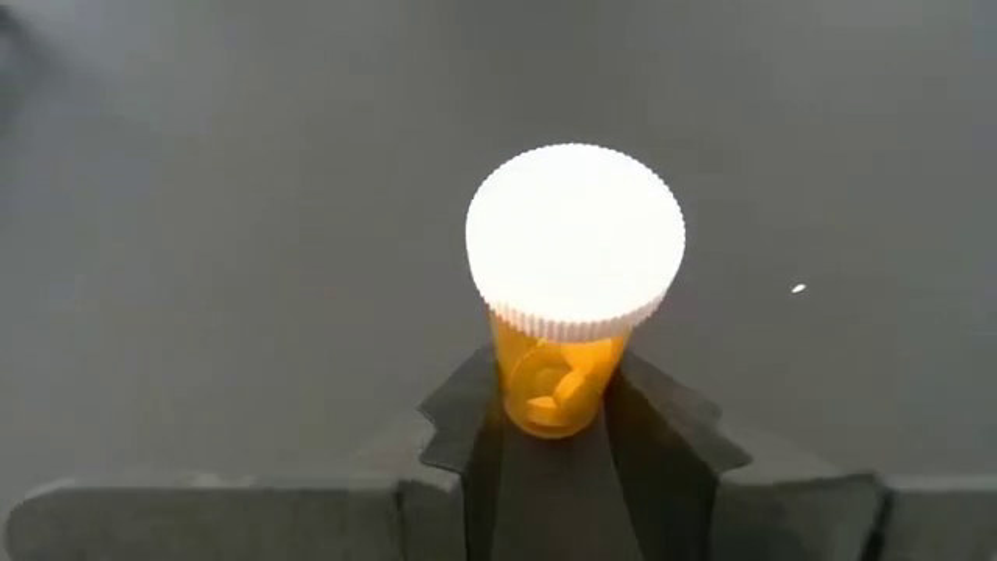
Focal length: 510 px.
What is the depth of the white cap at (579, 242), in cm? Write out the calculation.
Physical size ≈ 2.8 cm
Opposite edges: (466, 242), (684, 242)
Apparent size = 684 - 466 = 218 px
Depth = focal length * physical size / apparent size = 510 * 2.8 / 218 = 6.6 cm
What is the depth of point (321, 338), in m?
0.133
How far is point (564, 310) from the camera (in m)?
0.061
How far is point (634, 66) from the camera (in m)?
0.181
